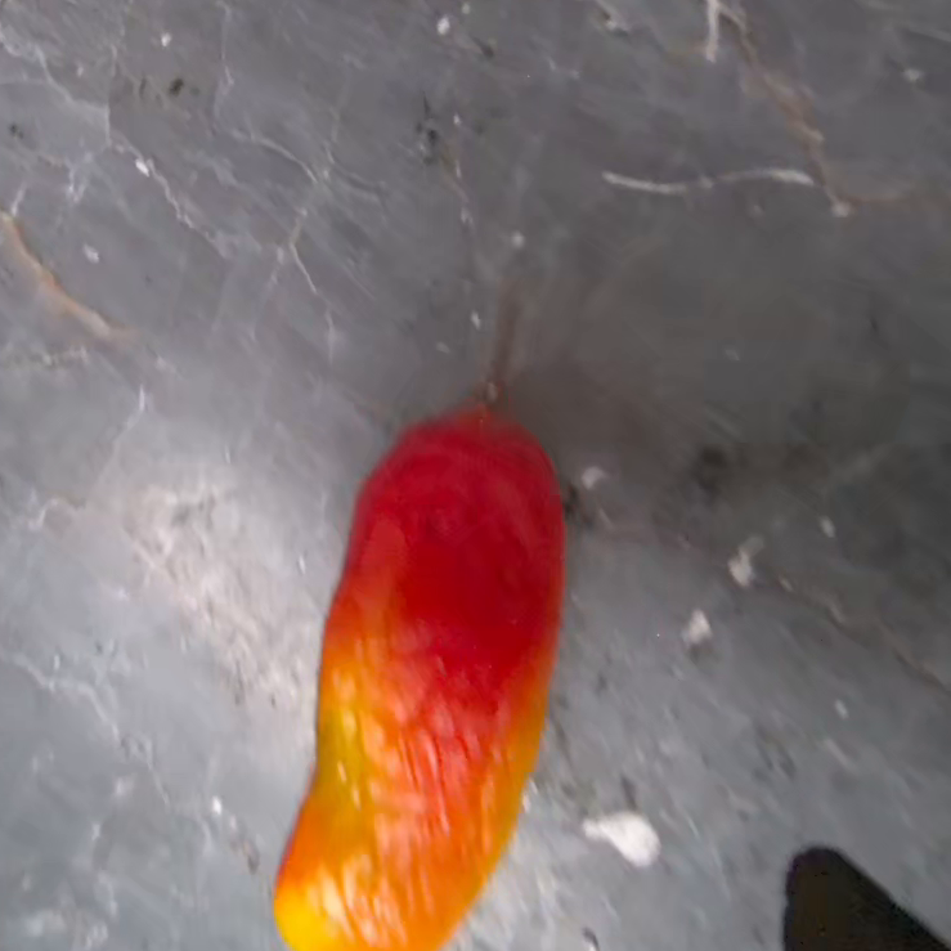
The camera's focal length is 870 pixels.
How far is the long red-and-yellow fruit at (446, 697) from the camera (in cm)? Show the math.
Real size ≈ 3.3 cm
Opposite edges: (321, 673), (544, 717)
Size in the image = sqrt((544 - 321)^2 + (717 - 673)^2) = 227 px
Distance = focal length * real size / size in the image = 870 * 3.3 / 227 = 12.6 cm
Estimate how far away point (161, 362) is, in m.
0.166
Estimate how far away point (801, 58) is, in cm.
13.7
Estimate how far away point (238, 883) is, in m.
0.174
